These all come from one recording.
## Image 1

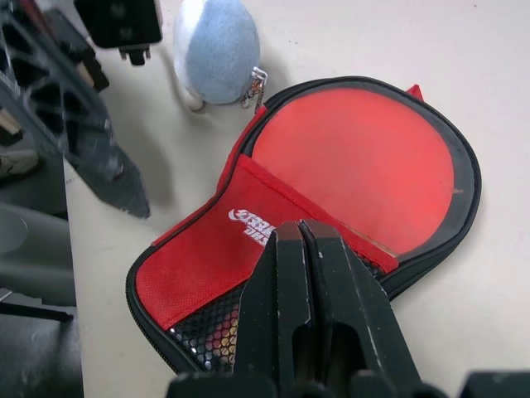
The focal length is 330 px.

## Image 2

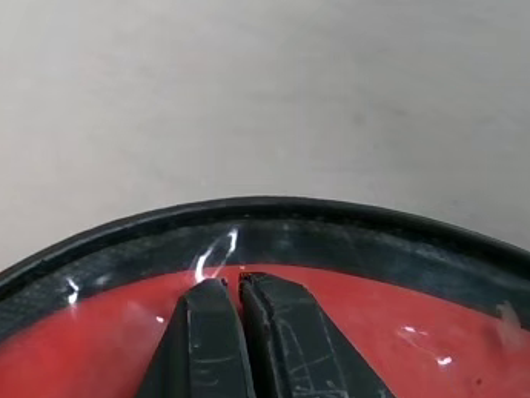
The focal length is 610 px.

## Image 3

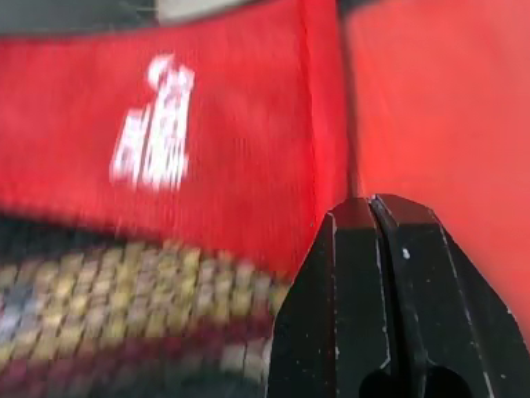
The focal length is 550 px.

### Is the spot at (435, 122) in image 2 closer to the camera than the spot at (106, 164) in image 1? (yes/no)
No.

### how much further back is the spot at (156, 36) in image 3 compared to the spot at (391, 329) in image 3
7.0 centimeters.

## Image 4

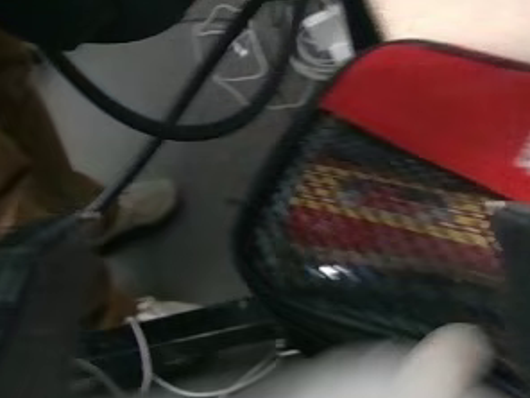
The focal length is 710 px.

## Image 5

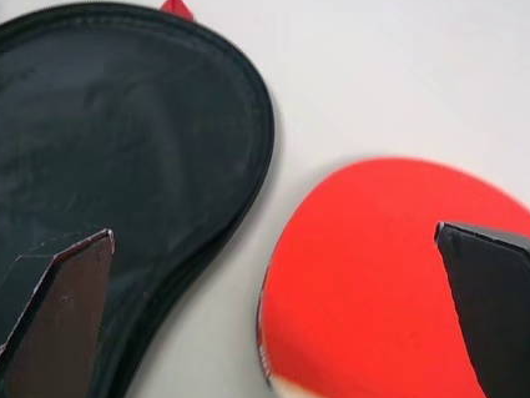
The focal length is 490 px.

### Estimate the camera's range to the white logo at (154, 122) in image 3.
12.3 centimeters.

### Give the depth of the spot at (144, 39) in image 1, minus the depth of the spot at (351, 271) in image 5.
-3.1 centimeters.

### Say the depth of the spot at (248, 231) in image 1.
18.3 centimeters.

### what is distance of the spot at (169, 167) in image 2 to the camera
14.4 centimeters.

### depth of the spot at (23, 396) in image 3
10.1 centimeters.

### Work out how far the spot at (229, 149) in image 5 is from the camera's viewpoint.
24.2 centimeters.

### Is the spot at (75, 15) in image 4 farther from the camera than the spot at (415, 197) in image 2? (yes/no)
Yes.

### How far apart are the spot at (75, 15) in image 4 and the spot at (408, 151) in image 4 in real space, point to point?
11.8 centimeters.

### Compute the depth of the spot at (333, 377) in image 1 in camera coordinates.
6.2 centimeters.

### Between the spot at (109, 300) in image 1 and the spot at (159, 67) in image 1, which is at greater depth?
The spot at (159, 67) in image 1.

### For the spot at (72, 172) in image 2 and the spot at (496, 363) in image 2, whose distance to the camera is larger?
The spot at (72, 172) in image 2.

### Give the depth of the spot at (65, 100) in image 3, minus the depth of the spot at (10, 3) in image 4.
-5.1 centimeters.

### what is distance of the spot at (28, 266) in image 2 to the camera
10.0 centimeters.

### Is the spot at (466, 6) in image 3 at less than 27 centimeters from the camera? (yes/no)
Yes.

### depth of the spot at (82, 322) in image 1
18.5 centimeters.

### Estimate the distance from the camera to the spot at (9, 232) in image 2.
12.5 centimeters.

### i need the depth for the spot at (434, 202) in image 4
22.5 centimeters.

